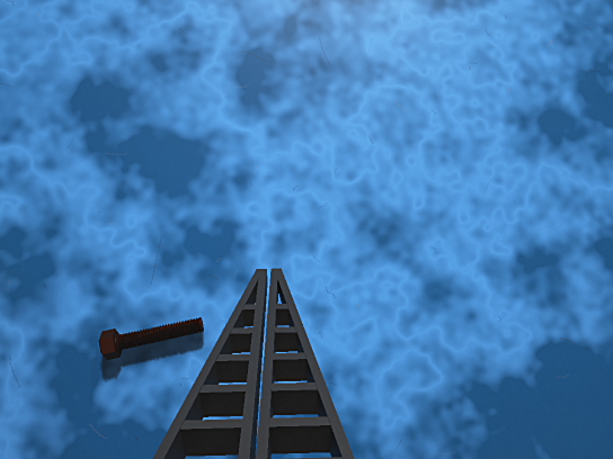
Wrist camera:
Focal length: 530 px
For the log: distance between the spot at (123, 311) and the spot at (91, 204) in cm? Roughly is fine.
4 cm
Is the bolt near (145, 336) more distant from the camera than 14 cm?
yes
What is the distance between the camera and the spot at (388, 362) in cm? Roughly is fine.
21 cm
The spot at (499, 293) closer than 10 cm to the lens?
no
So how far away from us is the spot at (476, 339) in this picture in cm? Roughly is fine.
21 cm
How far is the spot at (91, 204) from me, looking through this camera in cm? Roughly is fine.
21 cm
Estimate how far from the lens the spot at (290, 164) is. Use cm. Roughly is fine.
21 cm
